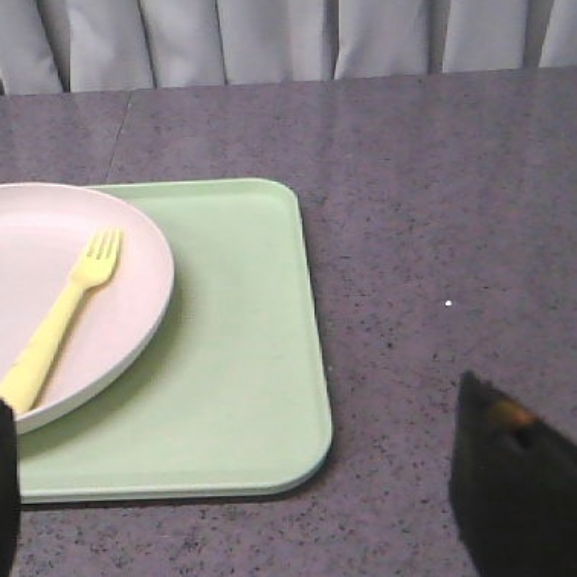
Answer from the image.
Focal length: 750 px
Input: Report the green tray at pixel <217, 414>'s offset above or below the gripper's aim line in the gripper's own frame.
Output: 14.1 centimeters down.
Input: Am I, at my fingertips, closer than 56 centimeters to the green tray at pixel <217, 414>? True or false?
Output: True.
